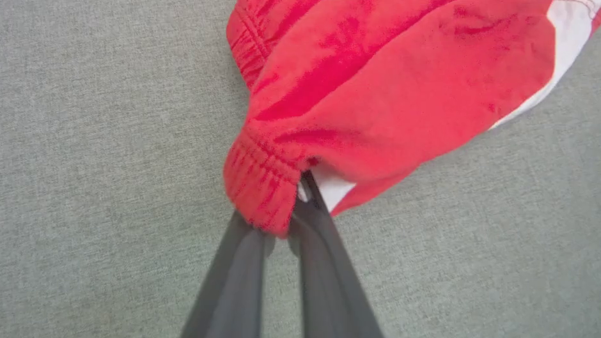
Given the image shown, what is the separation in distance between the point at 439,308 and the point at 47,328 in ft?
0.658

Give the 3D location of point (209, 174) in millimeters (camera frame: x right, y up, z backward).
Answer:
(-49, -3, -166)

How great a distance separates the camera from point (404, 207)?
0.184 meters

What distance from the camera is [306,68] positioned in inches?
5.58

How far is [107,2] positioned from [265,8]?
3.98 inches

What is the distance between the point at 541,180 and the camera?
0.671 feet

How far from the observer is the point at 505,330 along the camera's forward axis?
0.189 metres

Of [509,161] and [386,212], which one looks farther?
[509,161]

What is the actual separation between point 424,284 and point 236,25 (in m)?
0.178

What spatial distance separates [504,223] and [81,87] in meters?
0.258

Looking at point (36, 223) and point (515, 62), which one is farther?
point (515, 62)

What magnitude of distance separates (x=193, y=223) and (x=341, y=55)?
0.376 ft

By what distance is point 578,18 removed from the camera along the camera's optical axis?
8.47 inches

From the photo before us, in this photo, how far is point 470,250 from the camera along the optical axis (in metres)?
0.189

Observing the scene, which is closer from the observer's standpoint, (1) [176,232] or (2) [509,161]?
(1) [176,232]

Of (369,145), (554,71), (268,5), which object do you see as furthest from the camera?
(554,71)

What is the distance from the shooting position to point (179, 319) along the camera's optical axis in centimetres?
15.5

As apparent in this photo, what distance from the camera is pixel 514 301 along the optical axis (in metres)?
0.192

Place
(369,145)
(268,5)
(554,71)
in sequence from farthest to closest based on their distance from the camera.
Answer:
(554,71) > (268,5) > (369,145)

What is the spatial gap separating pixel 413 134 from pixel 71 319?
191 mm

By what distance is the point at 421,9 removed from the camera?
173 mm

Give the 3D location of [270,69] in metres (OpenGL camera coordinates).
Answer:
(-0.013, 0.045, -0.135)

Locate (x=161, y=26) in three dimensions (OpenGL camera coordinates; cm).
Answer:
(-8.5, 8.7, -17.6)
